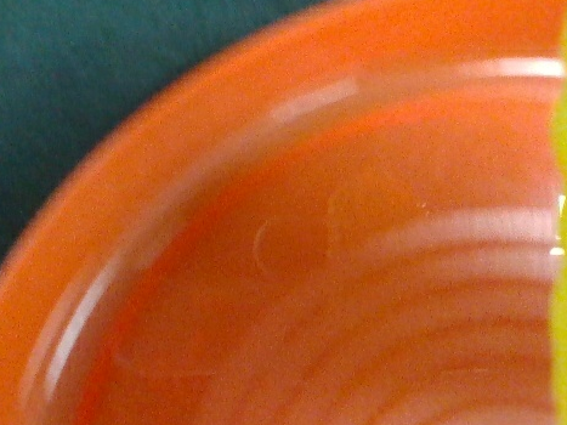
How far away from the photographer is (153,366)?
5.12 inches

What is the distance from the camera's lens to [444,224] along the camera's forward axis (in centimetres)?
13.2

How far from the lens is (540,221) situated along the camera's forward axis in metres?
0.13

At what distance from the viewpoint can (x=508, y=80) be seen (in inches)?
5.10

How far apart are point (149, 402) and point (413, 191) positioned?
0.06m

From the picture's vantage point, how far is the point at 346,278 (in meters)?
0.13

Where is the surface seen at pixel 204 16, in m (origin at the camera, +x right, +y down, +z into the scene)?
(-0.014, -0.035, 0.133)

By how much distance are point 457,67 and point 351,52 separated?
2.0 centimetres

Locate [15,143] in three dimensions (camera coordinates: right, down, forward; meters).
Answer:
(-0.048, -0.012, 0.131)

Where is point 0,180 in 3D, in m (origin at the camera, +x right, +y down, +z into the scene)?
(-0.051, -0.006, 0.131)

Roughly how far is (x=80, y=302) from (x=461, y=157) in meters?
0.07

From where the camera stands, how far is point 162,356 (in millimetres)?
130

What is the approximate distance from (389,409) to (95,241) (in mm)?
59

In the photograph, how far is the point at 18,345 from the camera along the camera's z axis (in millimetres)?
118

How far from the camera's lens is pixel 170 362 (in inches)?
5.13

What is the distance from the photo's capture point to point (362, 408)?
13.1 cm

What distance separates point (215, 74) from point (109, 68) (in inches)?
1.13

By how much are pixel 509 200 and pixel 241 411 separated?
0.197 ft
